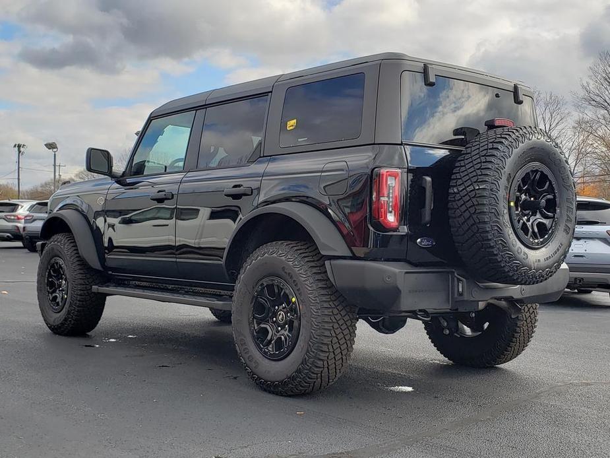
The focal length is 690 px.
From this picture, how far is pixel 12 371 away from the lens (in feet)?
16.4

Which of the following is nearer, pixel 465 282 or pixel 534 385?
pixel 465 282

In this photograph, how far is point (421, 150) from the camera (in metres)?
4.14

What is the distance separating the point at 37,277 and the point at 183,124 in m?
2.28

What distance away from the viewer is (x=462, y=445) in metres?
3.49

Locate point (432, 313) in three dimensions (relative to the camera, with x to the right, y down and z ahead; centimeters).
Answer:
(79, 52, 427)

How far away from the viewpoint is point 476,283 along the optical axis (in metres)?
4.16

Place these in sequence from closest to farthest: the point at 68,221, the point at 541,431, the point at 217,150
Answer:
the point at 541,431, the point at 217,150, the point at 68,221

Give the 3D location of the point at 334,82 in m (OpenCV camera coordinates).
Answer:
(0.19, -0.96, 4.53)

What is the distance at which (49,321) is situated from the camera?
21.2ft

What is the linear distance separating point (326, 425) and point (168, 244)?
2255mm

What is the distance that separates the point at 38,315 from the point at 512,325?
527 cm

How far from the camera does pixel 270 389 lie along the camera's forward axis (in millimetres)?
4406

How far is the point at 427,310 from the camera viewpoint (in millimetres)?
4070

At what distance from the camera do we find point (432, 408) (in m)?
4.23

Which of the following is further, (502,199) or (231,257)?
(231,257)

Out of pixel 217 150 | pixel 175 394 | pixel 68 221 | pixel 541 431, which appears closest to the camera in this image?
pixel 541 431

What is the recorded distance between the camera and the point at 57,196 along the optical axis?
6922mm

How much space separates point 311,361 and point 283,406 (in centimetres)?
33

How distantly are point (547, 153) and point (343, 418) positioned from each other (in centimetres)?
201

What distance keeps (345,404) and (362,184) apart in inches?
54.2

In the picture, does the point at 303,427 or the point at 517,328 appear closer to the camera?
the point at 303,427

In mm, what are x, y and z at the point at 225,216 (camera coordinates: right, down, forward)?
(-566, -86, 4891)
